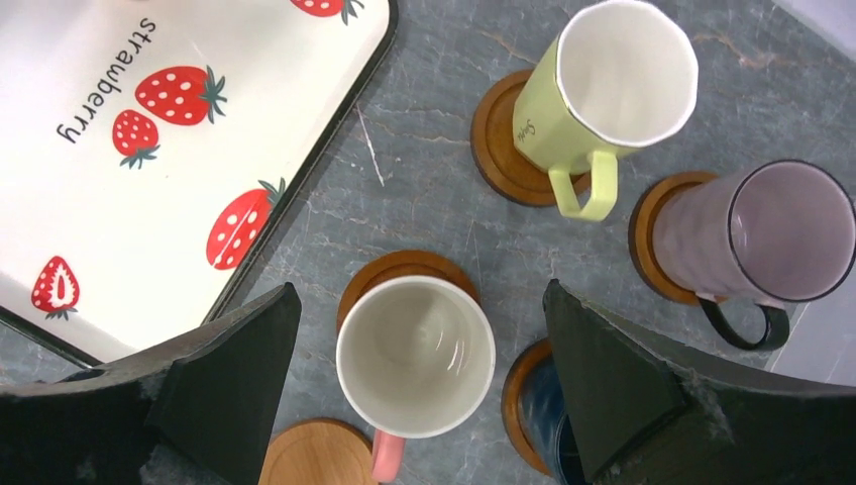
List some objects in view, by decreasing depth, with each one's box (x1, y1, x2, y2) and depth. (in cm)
1. round wooden coaster: [628, 172, 717, 306], 34.6 cm
2. round wooden coaster: [470, 70, 591, 207], 33.9 cm
3. round wooden coaster: [502, 338, 552, 476], 33.5 cm
4. round wooden coaster: [336, 250, 480, 333], 32.7 cm
5. white strawberry tray: [0, 0, 397, 362], 32.1 cm
6. round wooden coaster: [259, 418, 378, 485], 31.6 cm
7. purple glass mug: [652, 160, 856, 351], 31.0 cm
8. yellow green mug: [513, 0, 699, 221], 28.6 cm
9. dark blue mug: [519, 357, 587, 485], 26.5 cm
10. white mug pink handle: [372, 430, 405, 483], 22.9 cm

